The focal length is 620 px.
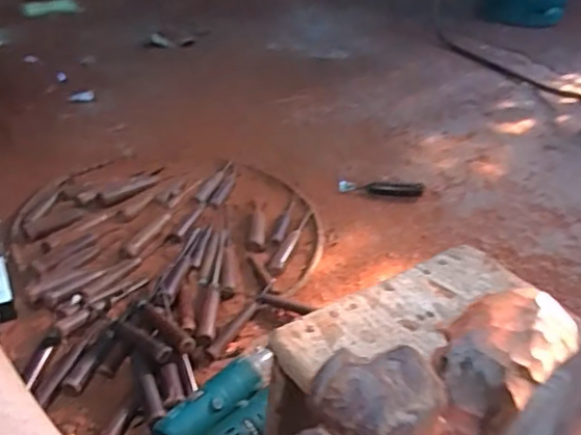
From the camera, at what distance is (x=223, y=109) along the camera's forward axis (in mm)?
1468

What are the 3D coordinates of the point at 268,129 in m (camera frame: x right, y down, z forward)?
(-0.048, -0.198, 1.418)

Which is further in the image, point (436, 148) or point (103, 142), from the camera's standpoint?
point (436, 148)

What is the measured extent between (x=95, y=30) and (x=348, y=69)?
0.71 meters

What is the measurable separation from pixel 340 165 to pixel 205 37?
710mm

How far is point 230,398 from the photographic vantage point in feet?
2.38

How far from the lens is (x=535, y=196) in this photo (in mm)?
1286

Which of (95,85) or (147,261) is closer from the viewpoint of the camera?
(147,261)

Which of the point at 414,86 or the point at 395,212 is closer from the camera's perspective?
the point at 395,212

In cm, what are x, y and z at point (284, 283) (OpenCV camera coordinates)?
(-0.9, 10.7, 97.9)

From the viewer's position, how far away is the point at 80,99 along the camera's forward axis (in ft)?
4.70

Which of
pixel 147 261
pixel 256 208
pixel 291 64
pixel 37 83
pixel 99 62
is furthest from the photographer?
pixel 291 64

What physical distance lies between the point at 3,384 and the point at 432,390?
0.18 m

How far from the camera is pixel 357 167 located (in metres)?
1.33

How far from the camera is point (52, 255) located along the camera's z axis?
944 millimetres

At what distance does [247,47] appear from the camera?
1.83 metres

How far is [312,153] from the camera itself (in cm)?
135.3

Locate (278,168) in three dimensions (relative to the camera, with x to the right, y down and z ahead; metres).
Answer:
(-0.024, -0.097, 1.256)

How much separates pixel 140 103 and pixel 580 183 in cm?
100.2

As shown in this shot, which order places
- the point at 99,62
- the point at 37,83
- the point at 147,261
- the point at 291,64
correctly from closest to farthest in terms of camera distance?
the point at 147,261, the point at 37,83, the point at 99,62, the point at 291,64

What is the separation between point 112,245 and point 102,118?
1.576ft

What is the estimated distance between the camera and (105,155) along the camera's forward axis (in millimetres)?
1245

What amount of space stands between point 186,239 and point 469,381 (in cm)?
79.2
